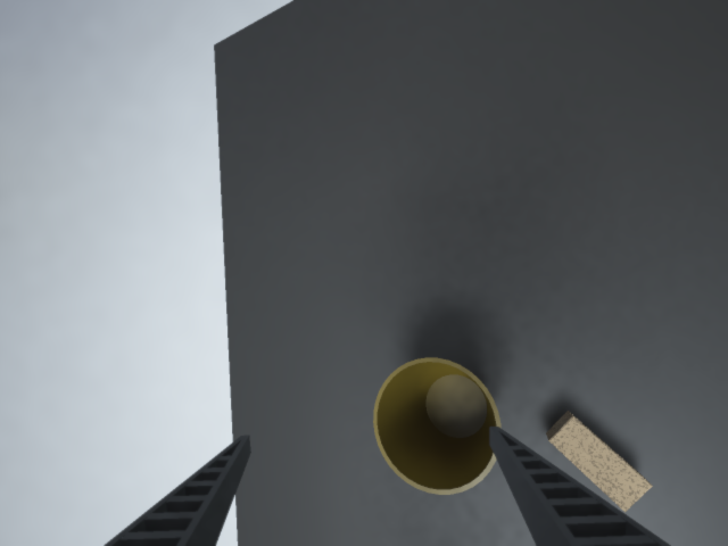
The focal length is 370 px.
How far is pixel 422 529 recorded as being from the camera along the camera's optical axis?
0.350 meters

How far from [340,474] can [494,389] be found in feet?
0.603

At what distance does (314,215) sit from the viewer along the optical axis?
1.541 ft

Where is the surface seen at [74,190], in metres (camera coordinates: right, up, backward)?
(-1.682, 0.479, -2.153)

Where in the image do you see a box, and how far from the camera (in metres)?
(597,461), 0.283 metres

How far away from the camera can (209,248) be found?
1.657 metres

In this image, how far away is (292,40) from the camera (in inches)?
21.58

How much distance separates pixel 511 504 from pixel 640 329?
19.0 centimetres

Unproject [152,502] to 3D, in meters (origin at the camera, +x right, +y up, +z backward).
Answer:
(-0.850, -0.923, -1.493)

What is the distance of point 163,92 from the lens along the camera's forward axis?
202.3 cm

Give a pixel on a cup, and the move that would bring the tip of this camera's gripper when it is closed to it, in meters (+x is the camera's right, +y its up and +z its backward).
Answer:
[436, 425], offset (0.068, -0.080, -0.207)

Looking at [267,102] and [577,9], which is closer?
[577,9]

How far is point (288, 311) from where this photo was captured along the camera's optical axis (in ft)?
1.494

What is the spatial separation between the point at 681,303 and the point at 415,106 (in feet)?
1.093

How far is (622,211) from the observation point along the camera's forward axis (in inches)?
13.42

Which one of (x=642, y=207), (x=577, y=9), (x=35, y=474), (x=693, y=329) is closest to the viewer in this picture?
(x=693, y=329)

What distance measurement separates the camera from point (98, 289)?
1.891 metres

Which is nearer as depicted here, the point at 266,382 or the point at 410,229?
the point at 410,229

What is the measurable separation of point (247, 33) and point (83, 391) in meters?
1.913
